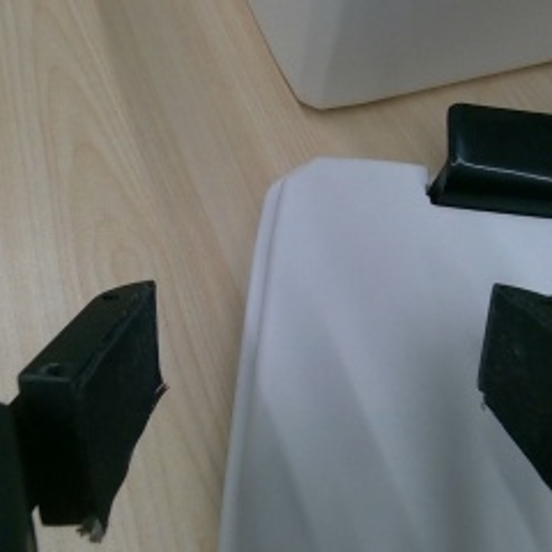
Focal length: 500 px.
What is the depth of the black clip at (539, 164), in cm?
16.8
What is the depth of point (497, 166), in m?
0.16
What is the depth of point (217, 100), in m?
0.22
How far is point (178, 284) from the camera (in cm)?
18.5
